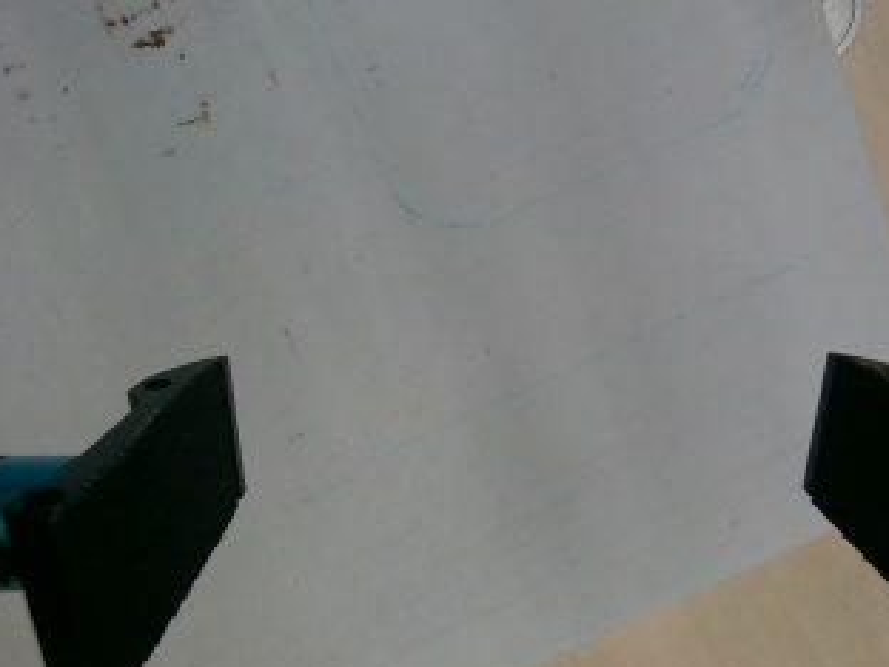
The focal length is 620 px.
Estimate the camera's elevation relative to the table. The camera is at 11 inches.
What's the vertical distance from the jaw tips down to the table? I'd estimate 7 inches.
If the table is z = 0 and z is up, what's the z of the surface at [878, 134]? It's 0 inches up.
